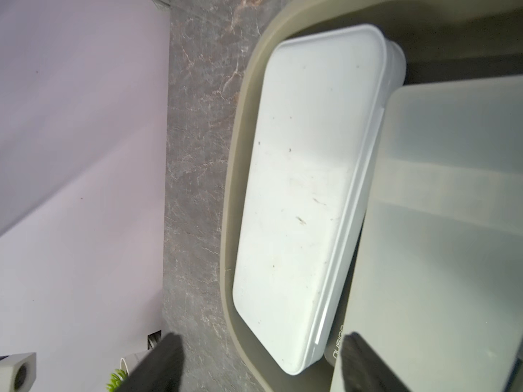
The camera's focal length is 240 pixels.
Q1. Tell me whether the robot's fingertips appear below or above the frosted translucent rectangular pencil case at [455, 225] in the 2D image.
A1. below

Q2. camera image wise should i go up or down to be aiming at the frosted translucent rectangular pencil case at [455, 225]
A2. up

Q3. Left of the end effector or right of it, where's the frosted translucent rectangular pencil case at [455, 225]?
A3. right

